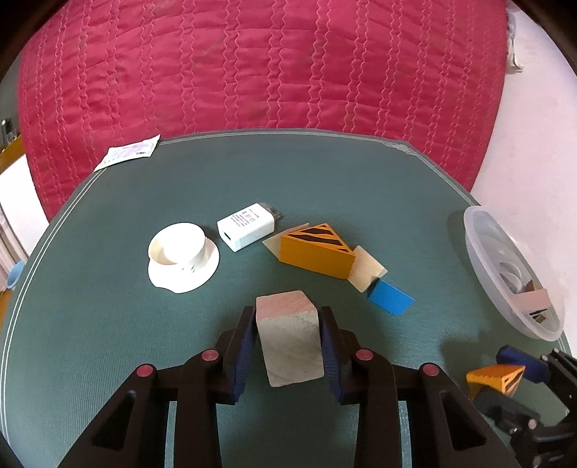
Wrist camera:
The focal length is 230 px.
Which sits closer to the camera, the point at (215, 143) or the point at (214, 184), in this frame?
the point at (214, 184)

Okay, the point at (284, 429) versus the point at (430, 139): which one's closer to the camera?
the point at (284, 429)

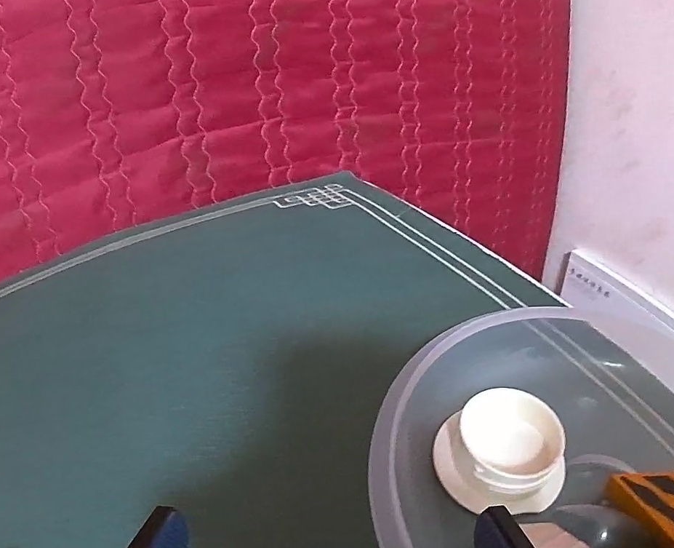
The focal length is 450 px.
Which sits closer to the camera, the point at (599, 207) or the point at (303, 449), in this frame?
the point at (303, 449)

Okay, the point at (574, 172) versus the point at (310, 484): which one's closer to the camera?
the point at (310, 484)

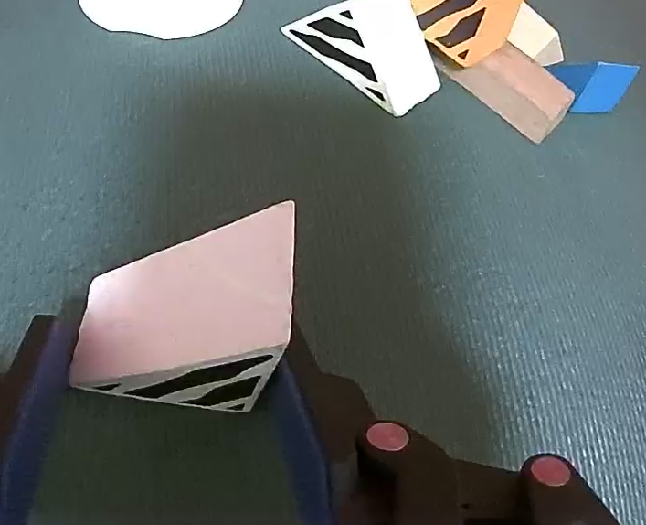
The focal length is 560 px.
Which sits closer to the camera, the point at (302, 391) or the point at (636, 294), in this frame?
the point at (302, 391)

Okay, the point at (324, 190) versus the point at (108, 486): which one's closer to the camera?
the point at (108, 486)

